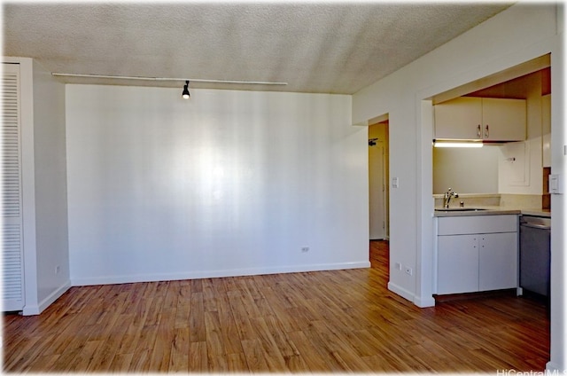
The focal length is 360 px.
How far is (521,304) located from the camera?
12.0 feet

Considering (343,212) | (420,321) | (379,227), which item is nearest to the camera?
(420,321)

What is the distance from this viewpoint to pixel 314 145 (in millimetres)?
5164

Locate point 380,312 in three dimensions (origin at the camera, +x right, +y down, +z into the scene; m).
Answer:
(0.93, 1.20, 3.50)

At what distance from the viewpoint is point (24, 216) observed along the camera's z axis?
11.6 ft

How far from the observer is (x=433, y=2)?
2508 millimetres

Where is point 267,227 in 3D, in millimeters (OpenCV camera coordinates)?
(-214, 544, 5023)

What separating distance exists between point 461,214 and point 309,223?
2047mm

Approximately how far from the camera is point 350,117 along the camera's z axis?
5.29 m

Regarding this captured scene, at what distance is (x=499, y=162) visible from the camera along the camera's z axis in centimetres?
480

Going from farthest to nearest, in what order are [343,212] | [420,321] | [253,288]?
[343,212], [253,288], [420,321]

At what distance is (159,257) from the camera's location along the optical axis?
472 centimetres

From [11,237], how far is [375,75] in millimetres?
4187

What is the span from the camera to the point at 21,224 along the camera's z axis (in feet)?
11.6

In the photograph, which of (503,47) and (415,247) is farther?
(415,247)

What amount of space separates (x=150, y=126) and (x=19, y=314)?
2463 mm

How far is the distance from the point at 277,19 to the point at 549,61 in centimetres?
191

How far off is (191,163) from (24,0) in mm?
2548

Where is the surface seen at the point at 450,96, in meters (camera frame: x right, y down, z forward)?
(1.59, -0.87, 3.47)

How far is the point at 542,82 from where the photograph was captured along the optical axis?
14.2 feet

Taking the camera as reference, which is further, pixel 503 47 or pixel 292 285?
pixel 292 285

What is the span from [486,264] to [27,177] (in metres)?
4.72

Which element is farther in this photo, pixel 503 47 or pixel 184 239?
pixel 184 239
